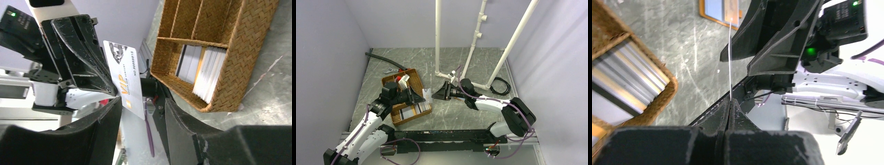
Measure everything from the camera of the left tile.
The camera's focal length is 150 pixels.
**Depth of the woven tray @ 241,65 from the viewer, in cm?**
20.5 cm

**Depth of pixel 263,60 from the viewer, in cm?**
20.9 cm

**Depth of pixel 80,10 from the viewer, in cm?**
55.6 cm

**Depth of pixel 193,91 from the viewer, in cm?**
27.1 cm

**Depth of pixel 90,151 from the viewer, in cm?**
7.0 cm

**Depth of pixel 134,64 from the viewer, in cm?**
13.8 cm

